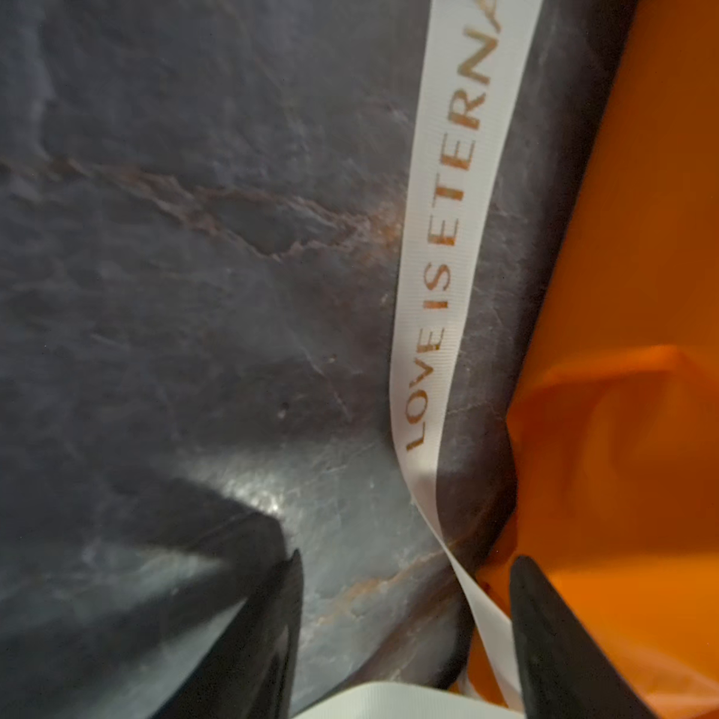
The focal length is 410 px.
[request] Quick one: depth of the ribbon located at (441,262) in cm?
[reply] 10.6 centimeters.
[request] In end-effector terms, how much left/right and up/down until the tool tip points at the ribbon located at (441,262) in cm?
[reply] 1.3 centimeters to the right and 6.0 centimeters up.
